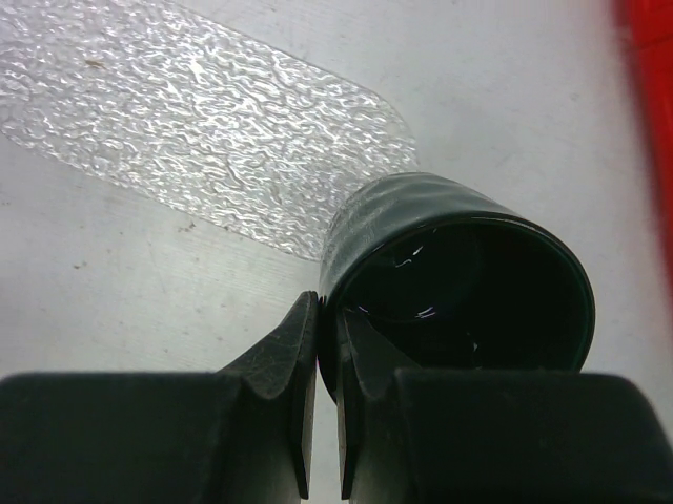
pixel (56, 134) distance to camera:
25.9 cm.
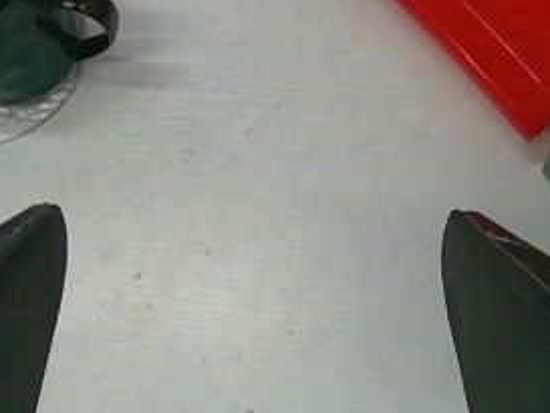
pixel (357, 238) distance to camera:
40.4 cm.
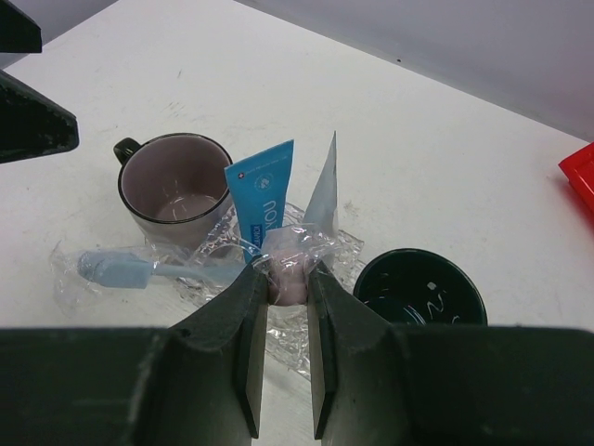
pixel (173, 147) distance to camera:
31.0 cm.
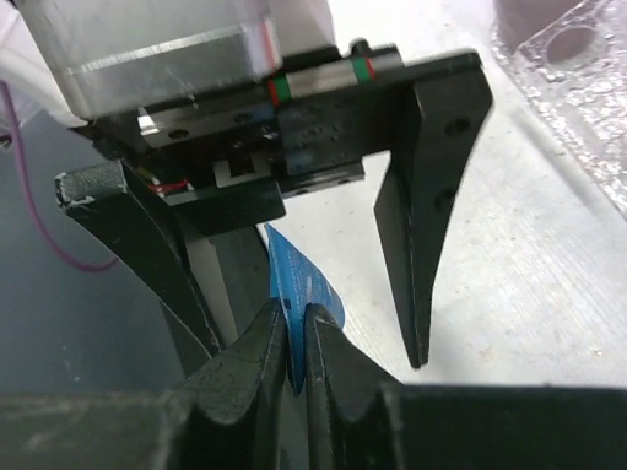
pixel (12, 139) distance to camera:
71.5 cm.
